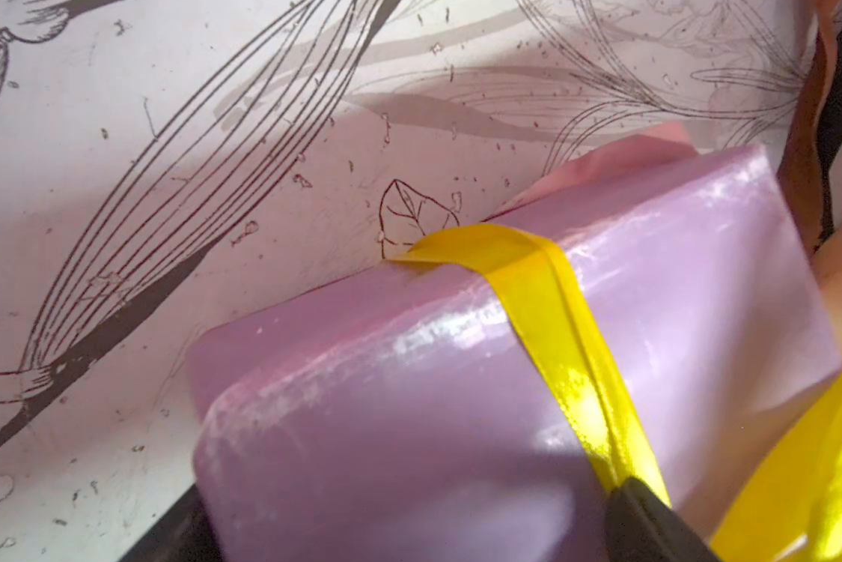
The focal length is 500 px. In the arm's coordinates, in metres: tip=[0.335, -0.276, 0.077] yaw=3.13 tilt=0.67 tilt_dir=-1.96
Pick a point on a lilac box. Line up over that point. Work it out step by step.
Lilac box: at (397, 483)
Spot straight below the gripper: (421, 505)
Offset right in the picture ~ -0.008 m
Offset up in the picture ~ 0.009 m
Picture right, in the arm's axes = (cos(yaw), sin(yaw)) = (cos(3.13), sin(3.13)) = (-1.000, 0.012)
Picture up, in the arm's axes = (-sin(yaw), cos(yaw)) = (-0.012, -1.000)
Move = offset right * picture right + offset up * picture up = -0.008 * (-1.000, 0.012) + 0.009 * (-0.012, -1.000) = (0.008, -0.009) m
New position = tip + move = (0.335, -0.276) + (0.008, -0.009) = (0.343, -0.285) m
Distance to move = sqrt(0.008**2 + (-0.009)**2) = 0.012 m
Lined up to begin with (within 0.02 m)? 0.012 < 0.02, so yes
